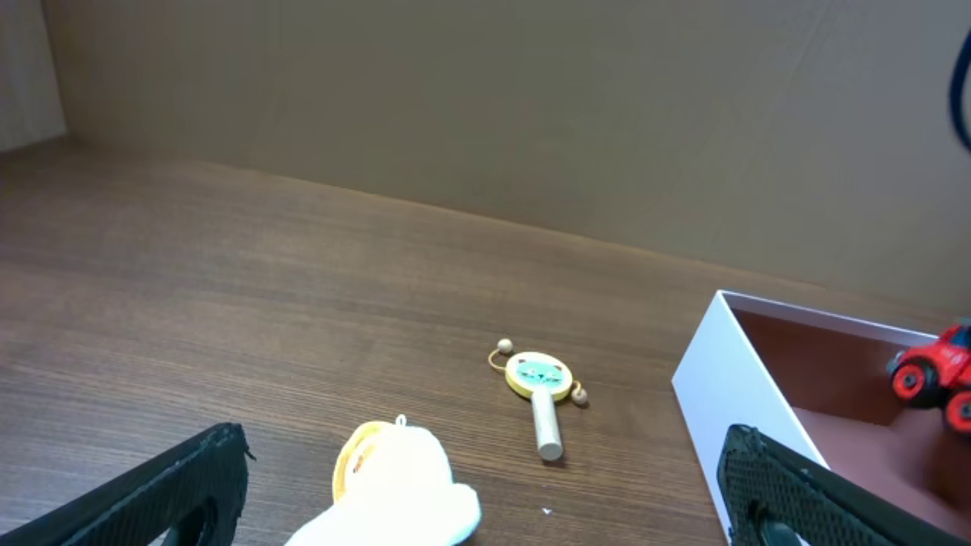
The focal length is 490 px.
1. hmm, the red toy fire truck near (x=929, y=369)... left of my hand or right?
right
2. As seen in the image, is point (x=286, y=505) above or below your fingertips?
below
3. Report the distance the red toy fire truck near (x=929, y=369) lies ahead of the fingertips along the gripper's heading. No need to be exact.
approx. 0.18 m
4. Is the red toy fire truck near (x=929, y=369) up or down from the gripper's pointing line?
down
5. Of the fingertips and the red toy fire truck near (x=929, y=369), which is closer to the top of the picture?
the red toy fire truck near (x=929, y=369)
